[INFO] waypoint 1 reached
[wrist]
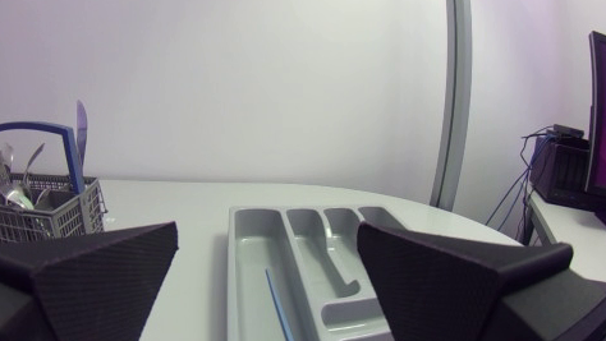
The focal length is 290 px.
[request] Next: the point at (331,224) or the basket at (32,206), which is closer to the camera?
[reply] The basket at (32,206).
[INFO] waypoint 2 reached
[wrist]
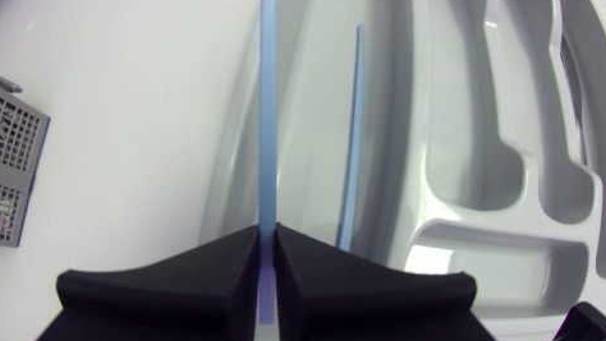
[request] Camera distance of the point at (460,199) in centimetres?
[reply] 15.6 centimeters.
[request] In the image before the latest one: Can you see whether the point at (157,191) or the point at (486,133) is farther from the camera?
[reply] The point at (486,133).
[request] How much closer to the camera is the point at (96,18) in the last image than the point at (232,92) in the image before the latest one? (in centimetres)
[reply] 51.3 centimeters.
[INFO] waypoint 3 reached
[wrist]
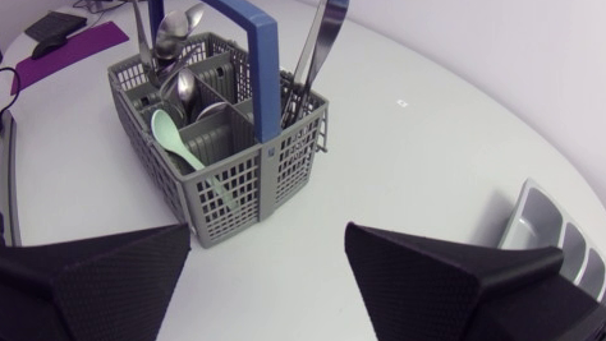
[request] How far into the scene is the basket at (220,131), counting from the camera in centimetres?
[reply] 25.3 centimeters.
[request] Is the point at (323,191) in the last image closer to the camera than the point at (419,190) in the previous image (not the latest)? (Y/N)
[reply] N.
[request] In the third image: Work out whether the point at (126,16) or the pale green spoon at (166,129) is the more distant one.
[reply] The point at (126,16).
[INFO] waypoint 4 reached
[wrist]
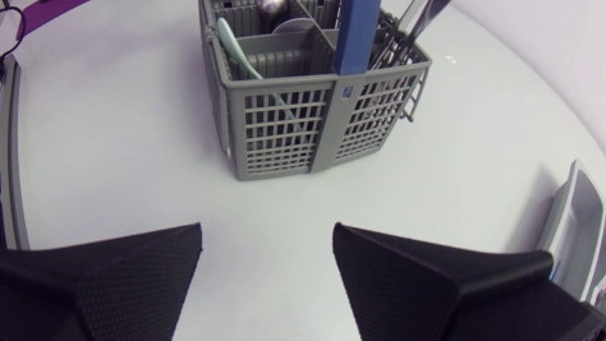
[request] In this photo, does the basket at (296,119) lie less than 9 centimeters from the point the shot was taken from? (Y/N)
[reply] N.
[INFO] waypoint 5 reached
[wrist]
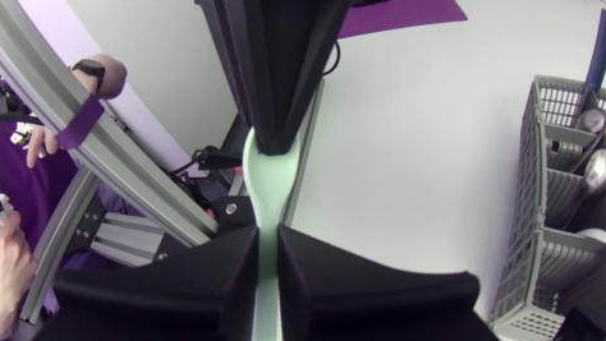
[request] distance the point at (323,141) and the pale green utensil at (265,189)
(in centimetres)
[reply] 32.8 centimeters.
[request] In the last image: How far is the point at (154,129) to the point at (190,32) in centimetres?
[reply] 61.6 centimeters.
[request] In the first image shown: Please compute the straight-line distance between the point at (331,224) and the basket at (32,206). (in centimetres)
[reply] 47.4 centimeters.
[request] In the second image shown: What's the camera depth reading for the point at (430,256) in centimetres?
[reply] 14.5 centimeters.
